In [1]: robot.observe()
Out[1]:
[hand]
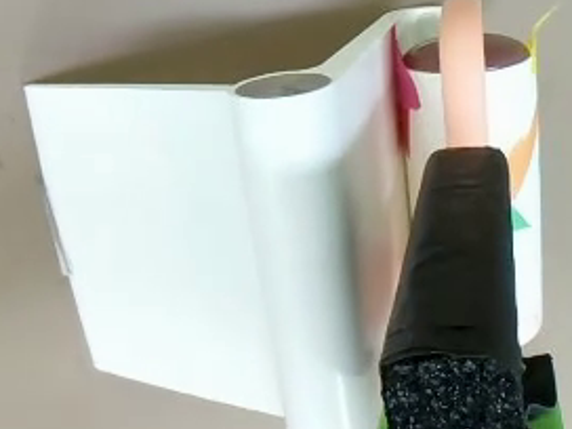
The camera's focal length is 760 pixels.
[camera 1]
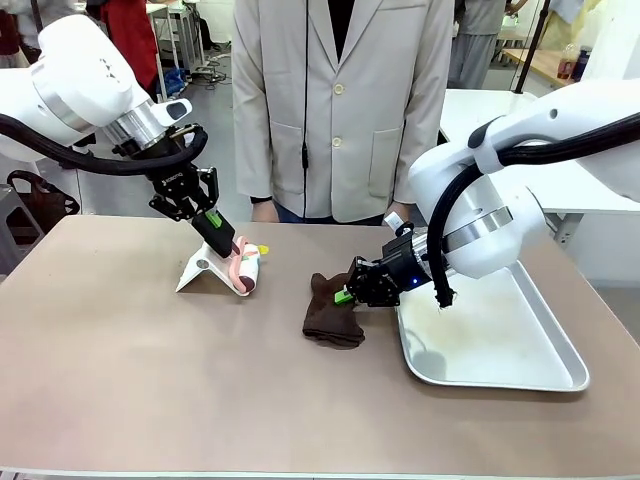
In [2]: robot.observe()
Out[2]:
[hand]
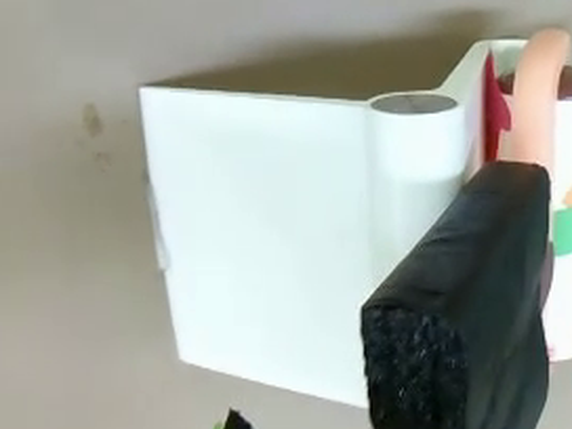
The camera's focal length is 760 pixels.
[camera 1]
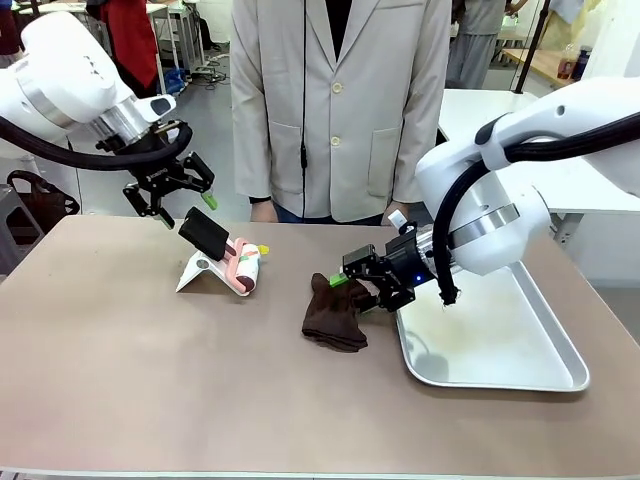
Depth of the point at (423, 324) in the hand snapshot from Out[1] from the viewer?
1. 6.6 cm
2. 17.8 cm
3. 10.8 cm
3
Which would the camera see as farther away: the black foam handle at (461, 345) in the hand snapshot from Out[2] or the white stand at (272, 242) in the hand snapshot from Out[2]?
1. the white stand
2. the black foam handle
1
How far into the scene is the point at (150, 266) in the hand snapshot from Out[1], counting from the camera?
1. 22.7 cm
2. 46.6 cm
1
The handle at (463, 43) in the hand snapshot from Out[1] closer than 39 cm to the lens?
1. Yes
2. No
1
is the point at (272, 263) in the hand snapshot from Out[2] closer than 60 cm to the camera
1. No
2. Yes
2
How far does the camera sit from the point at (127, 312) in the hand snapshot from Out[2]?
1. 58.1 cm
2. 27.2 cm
2
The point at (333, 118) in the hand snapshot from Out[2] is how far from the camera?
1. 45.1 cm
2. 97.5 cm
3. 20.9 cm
3
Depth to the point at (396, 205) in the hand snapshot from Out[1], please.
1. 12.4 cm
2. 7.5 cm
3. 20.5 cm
3
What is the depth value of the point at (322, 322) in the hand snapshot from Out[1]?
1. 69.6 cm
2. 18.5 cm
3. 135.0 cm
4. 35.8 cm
2
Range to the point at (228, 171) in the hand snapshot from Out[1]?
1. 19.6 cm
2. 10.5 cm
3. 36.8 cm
1
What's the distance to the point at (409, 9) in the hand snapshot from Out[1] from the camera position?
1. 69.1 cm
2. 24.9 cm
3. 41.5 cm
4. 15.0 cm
2
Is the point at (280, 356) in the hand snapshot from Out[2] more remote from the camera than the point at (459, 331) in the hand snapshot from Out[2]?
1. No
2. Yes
2
